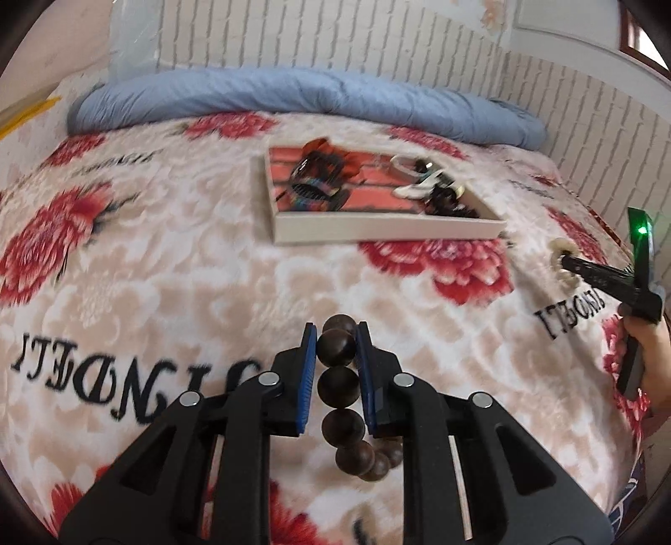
Question: The point at 488,191 is how far from the camera? In m, please.
Answer: 0.482 m

Question: Estimate the distance that separates the point at 259,263 and the point at 419,389. In m, please.
Answer: 0.193 m

Question: Which one is less deep in the scene, the point at 259,263 or the point at 393,206?
Answer: the point at 259,263

Question: Camera-wise, the point at 372,389 or the point at 526,267, which is closer?
Answer: the point at 372,389

Question: I want the one farther from the camera, the point at 419,389 or the point at 340,227.
Answer: the point at 340,227

Question: Please compute the straight-line distance between the point at 488,191 and the point at 372,389. In m, please.
Answer: 0.562 m

Question: How far from the point at 393,206 is the point at 526,267? In m, please.
Answer: 0.231 m

